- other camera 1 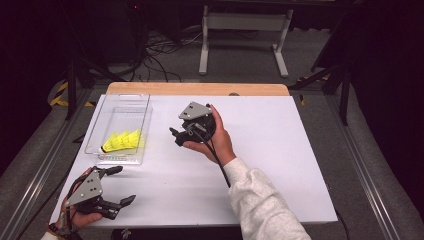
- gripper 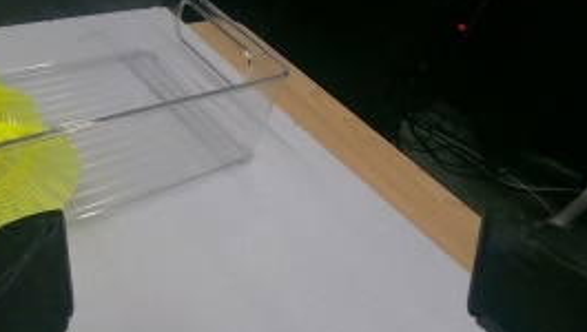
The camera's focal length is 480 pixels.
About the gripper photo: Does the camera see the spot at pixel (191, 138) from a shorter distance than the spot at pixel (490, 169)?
yes
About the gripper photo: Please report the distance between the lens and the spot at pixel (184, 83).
0.409m
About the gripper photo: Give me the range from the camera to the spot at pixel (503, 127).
1.800m
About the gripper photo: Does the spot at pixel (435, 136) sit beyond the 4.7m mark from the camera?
no
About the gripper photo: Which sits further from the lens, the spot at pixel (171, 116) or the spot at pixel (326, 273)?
the spot at pixel (326, 273)
